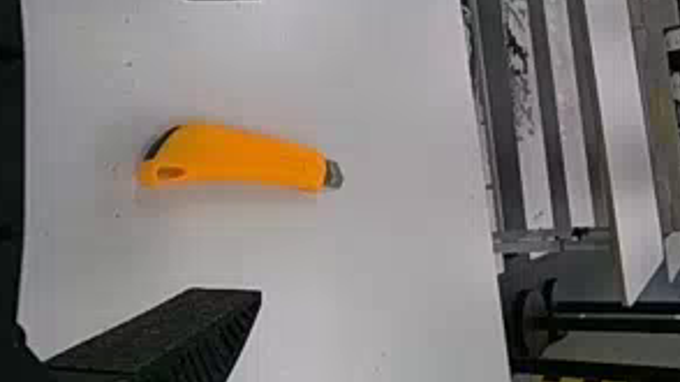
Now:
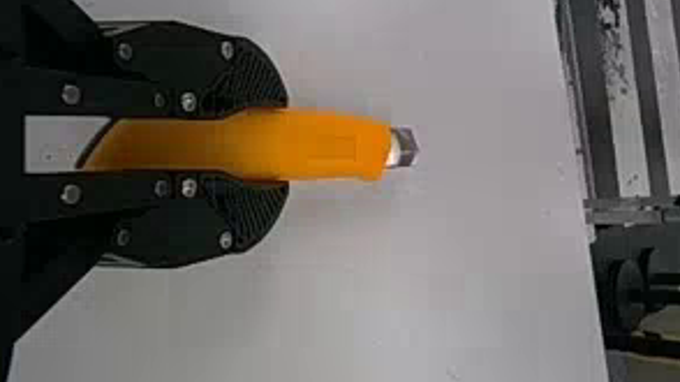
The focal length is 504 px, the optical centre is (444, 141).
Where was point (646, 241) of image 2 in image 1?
[549, 270]
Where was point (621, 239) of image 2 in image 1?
[527, 271]
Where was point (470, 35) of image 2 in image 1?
[405, 86]
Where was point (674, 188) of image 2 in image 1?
[574, 222]
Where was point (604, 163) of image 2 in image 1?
[512, 198]
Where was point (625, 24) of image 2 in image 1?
[532, 71]
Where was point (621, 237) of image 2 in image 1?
[527, 269]
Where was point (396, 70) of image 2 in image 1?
[349, 112]
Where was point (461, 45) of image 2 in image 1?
[398, 93]
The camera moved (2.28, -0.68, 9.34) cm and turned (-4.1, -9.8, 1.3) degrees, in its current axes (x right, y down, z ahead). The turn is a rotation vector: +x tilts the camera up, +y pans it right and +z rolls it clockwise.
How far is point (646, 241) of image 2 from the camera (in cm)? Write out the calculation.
Match in image 1: (549, 270)
Lens distortion: small
Without the rotation = (549, 270) rotated by (4.1, 9.8, -1.3) degrees = (643, 234)
Shift in y = 234 - 241 = -7 px, too small to triangulate
Depth by eye: about 261.7 cm
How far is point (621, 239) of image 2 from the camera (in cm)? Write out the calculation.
Match in image 1: (527, 271)
Lens distortion: small
Without the rotation = (527, 271) rotated by (4.1, 9.8, -1.3) degrees = (620, 235)
Shift in y = 235 - 239 = -4 px, too small to triangulate
Depth by eye: about 237.6 cm
